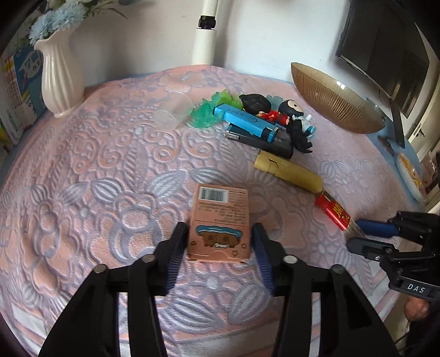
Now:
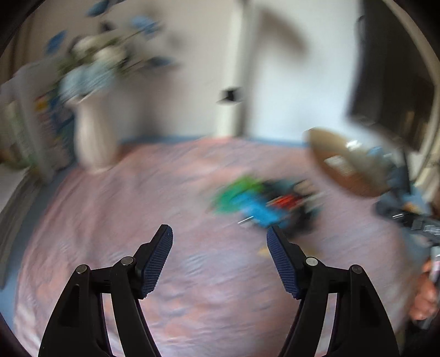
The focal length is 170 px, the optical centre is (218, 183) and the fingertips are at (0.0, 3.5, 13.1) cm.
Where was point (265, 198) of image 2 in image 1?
[250, 112]
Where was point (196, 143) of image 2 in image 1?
[171, 71]
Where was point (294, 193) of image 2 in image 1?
[281, 112]
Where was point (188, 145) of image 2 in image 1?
[162, 73]
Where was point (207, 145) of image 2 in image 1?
[182, 71]
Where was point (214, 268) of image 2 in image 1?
[192, 187]
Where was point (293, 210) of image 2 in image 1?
[283, 126]
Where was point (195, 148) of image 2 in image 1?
[169, 74]
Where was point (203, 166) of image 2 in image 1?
[178, 87]
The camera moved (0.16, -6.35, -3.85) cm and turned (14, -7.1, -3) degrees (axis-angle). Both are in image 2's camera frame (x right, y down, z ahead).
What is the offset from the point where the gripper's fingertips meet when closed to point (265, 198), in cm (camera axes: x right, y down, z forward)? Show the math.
In image 1: (250, 112)
Lens distortion: too large to triangulate
Depth by eye ≈ 24.9 cm
Right of the camera ≈ 7.1 cm
Down from the camera ≈ 2.3 cm
Offset = (right, down, depth) - fingertips = (7.1, 2.3, 24.9) - (0.0, 3.5, 13.1) = (7.1, -1.2, 11.8) cm
If I closed now, would that point be between the fingertips? no
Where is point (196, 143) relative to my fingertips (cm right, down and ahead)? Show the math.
In image 1: (171, 71)
Lens distortion: too large to triangulate
Depth by eye ≈ 36.2 cm
Right of the camera ≈ -4.7 cm
Down from the camera ≈ -8.7 cm
Offset = (right, down, depth) - fingertips = (-4.7, -8.7, 36.2) - (0.0, 3.5, 13.1) = (-4.7, -12.2, 23.1) cm
If I closed now, would that point be between the fingertips? no
